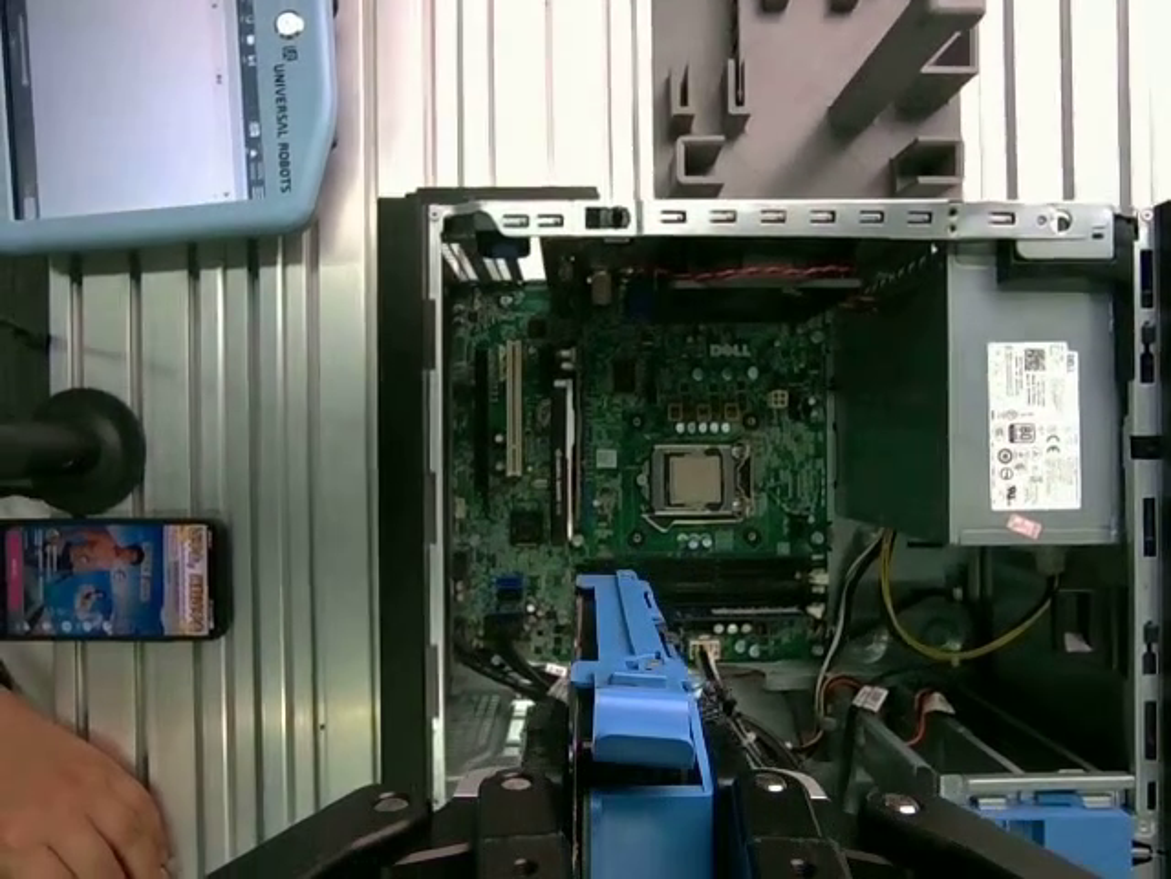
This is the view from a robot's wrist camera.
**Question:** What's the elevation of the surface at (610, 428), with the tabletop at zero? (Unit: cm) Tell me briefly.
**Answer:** Its height is 1.9 cm.

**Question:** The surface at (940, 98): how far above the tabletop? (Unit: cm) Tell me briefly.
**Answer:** It's 1.7 cm up.

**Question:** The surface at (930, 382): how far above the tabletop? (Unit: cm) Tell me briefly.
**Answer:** It's 14.0 cm up.

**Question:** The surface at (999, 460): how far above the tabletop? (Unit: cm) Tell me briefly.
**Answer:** Its height is 15.9 cm.

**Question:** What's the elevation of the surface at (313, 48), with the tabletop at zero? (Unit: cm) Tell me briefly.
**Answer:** Its height is 4.0 cm.

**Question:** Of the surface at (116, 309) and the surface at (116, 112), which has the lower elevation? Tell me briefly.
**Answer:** It's the surface at (116, 309).

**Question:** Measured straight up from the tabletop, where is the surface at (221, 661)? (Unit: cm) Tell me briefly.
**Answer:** Its height is 0.0 cm.

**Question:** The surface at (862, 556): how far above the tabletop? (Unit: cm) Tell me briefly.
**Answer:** Its height is 2.7 cm.

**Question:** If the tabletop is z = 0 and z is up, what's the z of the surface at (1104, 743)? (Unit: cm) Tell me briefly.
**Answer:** It's 14.4 cm up.

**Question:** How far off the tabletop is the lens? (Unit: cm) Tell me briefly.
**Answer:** It's 48.7 cm up.

